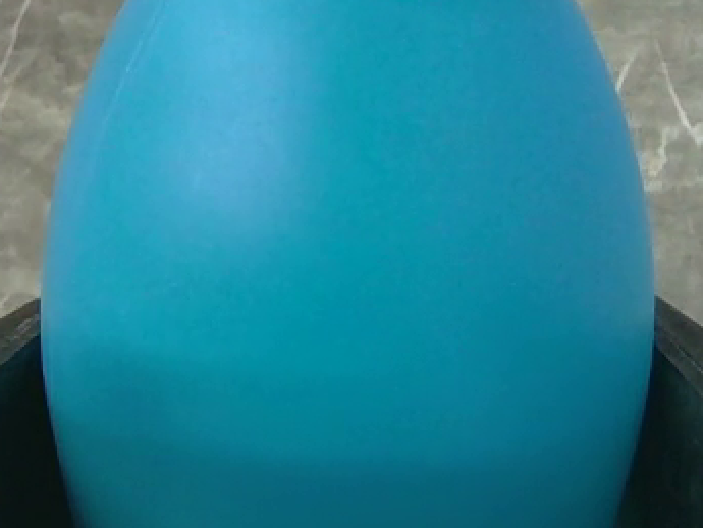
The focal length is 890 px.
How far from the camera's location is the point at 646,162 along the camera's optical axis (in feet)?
1.202

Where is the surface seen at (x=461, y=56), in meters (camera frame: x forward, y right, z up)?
(0.077, 0.010, 0.019)

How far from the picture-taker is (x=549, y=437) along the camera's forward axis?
87 mm

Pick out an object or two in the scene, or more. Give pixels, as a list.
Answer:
- blue wine glass [351,261]

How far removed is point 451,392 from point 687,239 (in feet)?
0.971

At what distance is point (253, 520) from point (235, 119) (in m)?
0.038

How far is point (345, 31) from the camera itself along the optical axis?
2.96 inches

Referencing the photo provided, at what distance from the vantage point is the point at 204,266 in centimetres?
7.9

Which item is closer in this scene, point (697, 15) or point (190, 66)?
point (190, 66)

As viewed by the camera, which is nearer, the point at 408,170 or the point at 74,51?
the point at 408,170

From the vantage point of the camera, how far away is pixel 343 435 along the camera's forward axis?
3.21 inches

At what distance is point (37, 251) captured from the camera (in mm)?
392

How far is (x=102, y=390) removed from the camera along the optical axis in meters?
0.088

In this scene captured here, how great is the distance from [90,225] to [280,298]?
0.021 meters

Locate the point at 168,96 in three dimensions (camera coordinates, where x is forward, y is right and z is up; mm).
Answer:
(80, -16, 15)

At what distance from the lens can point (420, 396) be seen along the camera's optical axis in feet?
0.266

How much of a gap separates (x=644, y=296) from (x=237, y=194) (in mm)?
47

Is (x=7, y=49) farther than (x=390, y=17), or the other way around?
(x=7, y=49)
